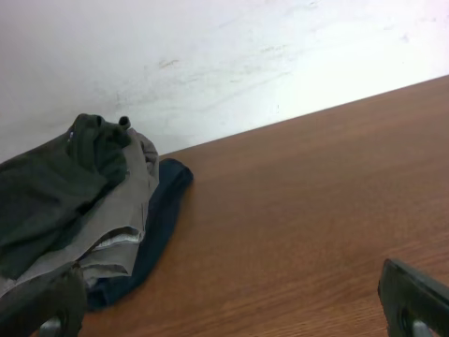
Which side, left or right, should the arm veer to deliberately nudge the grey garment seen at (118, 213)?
Left
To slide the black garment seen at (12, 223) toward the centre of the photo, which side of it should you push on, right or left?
Left
